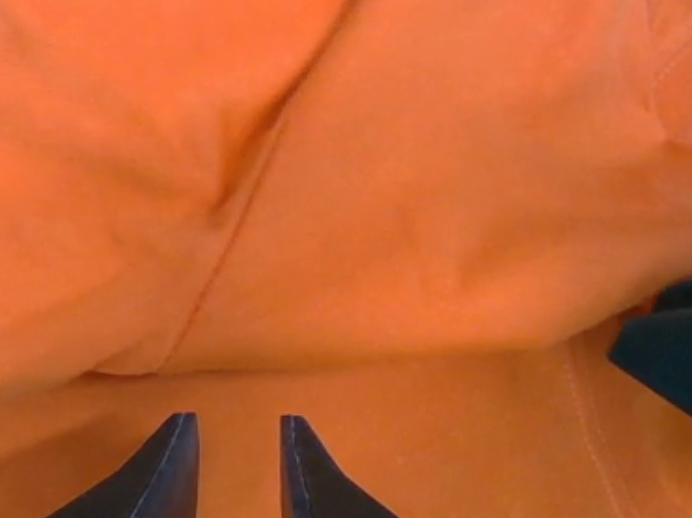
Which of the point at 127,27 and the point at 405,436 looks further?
the point at 405,436

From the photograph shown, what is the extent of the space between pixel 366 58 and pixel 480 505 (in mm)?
131

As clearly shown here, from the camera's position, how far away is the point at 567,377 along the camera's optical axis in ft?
0.772

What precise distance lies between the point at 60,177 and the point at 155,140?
0.082ft

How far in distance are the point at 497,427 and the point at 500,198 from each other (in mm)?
69

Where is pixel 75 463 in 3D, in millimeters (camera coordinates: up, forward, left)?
(-47, 160, 63)

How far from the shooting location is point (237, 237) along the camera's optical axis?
0.162 meters

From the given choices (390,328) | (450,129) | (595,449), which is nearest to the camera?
(390,328)

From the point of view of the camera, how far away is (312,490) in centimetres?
9.6

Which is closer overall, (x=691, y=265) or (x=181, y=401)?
(x=181, y=401)

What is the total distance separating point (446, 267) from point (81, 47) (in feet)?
0.331

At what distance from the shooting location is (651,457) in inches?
9.88

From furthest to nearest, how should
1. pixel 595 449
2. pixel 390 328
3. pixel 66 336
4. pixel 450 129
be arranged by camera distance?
pixel 595 449 > pixel 450 129 > pixel 390 328 > pixel 66 336

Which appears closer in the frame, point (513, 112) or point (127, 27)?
point (127, 27)

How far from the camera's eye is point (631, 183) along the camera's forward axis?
229mm

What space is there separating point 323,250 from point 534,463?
4.22 inches

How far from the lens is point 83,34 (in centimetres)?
17.2

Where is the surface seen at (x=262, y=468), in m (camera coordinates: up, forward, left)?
(-0.054, 0.183, 0.022)

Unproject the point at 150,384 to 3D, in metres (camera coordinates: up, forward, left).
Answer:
(-0.030, 0.170, 0.047)

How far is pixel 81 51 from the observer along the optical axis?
17.1cm

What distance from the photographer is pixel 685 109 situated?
25.2 cm

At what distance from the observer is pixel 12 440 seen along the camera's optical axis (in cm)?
15.4

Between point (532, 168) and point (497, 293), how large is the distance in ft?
0.161
